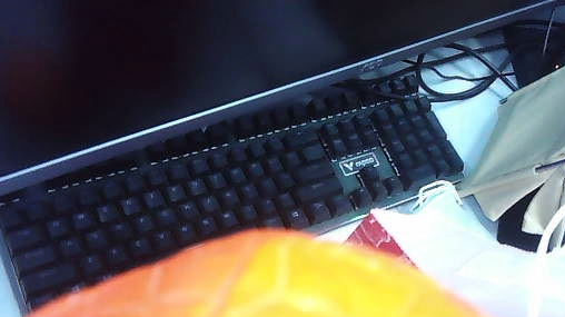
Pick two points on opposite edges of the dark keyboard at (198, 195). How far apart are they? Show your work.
Real size ≈ 42.5 cm
Opposite edges: (8, 246), (442, 131)
Size in the image = sqrt((442 - 8)^2 + (246 - 131)^2) = 449 px
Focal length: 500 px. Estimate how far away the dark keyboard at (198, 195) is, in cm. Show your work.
Depth = focal length * real size / size in the image = 500 * 42.5 / 449 = 47.3 cm
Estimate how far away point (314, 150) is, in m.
0.507
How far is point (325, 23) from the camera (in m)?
0.370
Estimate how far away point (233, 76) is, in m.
0.358
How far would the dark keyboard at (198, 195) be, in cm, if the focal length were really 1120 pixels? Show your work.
Depth = focal length * real size / size in the image = 1120 * 42.5 / 449 = 106.0 cm
